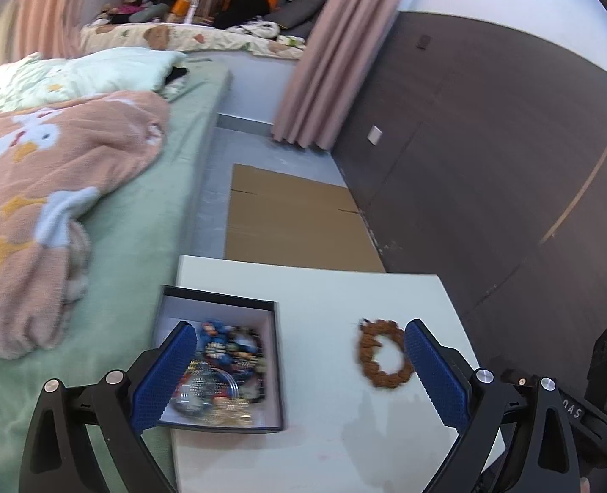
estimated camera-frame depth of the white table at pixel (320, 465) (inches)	7
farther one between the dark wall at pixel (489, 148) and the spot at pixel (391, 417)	dark wall at pixel (489, 148)
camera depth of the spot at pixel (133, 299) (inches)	9
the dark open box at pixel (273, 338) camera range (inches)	8
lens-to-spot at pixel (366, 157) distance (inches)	54
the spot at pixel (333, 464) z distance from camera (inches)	7
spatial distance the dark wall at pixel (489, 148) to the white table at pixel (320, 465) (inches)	38
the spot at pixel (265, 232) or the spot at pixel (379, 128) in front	spot at pixel (265, 232)
